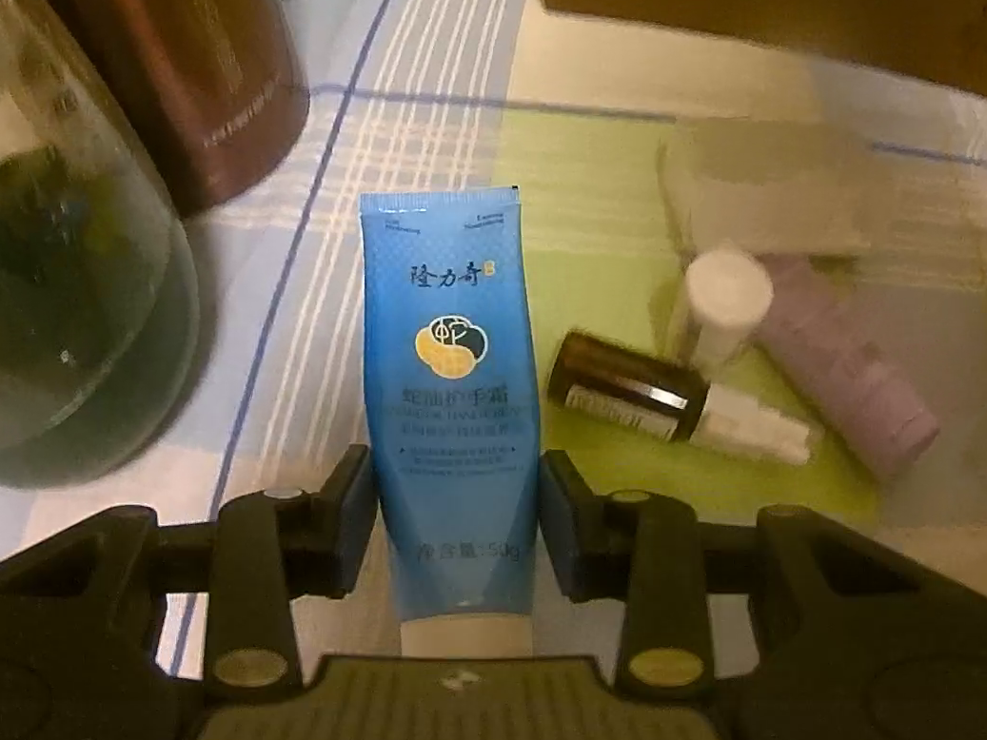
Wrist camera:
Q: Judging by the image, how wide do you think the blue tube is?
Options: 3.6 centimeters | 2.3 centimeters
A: 3.6 centimeters
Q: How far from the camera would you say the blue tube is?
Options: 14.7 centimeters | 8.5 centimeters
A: 14.7 centimeters
